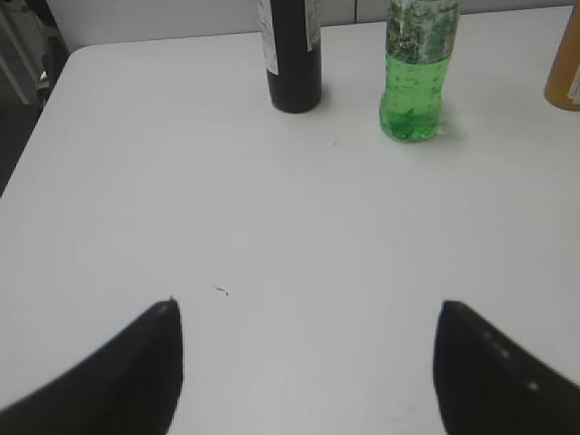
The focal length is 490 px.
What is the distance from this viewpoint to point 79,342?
0.352 m

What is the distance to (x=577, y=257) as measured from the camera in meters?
0.381

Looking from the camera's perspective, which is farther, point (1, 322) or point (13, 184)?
point (13, 184)

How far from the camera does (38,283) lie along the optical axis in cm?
38.5

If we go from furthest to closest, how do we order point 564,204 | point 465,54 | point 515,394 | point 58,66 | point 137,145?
point 58,66 → point 465,54 → point 137,145 → point 564,204 → point 515,394

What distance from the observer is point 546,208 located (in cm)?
41.5

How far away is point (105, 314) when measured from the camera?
0.365 meters

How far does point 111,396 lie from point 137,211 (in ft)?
1.193

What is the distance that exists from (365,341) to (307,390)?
0.053 m

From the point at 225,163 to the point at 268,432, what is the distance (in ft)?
0.808

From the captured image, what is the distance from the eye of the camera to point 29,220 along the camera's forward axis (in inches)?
16.79

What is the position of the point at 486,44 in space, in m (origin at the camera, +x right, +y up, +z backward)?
(0.234, 0.206, -0.584)

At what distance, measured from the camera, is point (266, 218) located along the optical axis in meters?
0.419

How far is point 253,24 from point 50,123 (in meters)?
0.270

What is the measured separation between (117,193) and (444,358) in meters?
0.387

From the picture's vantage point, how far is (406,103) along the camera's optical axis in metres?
0.446

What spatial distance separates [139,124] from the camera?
0.508 meters

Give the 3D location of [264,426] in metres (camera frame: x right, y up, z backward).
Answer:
(-0.015, -0.129, -0.311)

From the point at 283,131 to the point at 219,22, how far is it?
0.216 metres

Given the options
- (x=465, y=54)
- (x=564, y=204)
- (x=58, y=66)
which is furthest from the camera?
(x=58, y=66)

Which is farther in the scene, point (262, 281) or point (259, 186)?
point (259, 186)

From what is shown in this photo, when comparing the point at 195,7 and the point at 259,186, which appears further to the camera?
the point at 195,7

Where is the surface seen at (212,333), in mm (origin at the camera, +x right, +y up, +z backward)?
(-55, -82, -352)
